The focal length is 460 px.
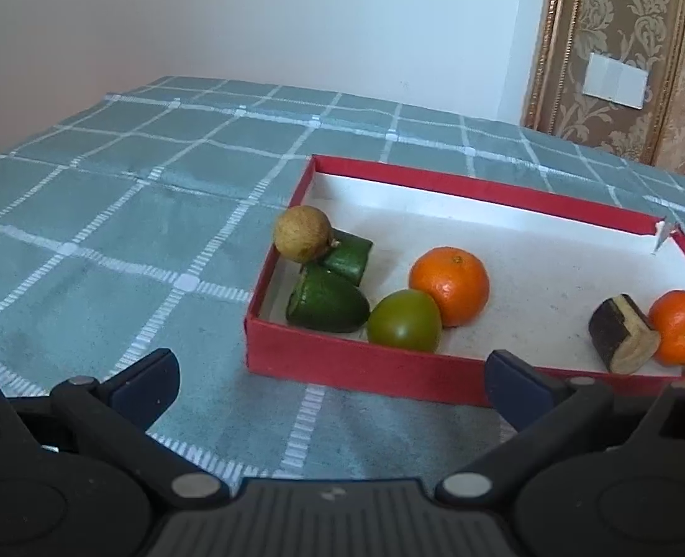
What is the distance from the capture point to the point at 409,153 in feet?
1.55

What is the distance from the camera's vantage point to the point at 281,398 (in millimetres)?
198

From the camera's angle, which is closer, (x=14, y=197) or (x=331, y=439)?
(x=331, y=439)

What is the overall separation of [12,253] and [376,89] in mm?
749

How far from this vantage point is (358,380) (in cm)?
19.7

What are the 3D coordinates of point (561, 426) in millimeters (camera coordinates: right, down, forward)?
(41, 29, 78)

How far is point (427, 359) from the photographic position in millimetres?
181

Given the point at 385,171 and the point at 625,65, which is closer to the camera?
the point at 385,171

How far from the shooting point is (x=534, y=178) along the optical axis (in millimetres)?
469

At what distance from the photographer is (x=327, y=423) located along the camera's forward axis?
190 mm

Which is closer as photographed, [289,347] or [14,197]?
[289,347]

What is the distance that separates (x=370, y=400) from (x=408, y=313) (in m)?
0.04

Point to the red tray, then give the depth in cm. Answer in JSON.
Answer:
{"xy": [364, 366], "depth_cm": 19.0}

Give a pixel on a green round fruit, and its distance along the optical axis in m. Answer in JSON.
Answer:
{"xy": [404, 321], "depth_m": 0.202}

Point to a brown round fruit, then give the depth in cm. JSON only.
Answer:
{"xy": [302, 234], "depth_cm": 21.8}

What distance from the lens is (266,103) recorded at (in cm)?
56.5

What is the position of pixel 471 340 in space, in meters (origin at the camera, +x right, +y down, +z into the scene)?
(0.068, 0.034, 0.239)

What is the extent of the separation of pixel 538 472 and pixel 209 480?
5.4 centimetres

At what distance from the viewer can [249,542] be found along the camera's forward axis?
5.2cm

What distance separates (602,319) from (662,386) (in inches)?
2.39

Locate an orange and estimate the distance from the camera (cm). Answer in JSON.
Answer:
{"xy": [449, 285], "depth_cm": 22.8}
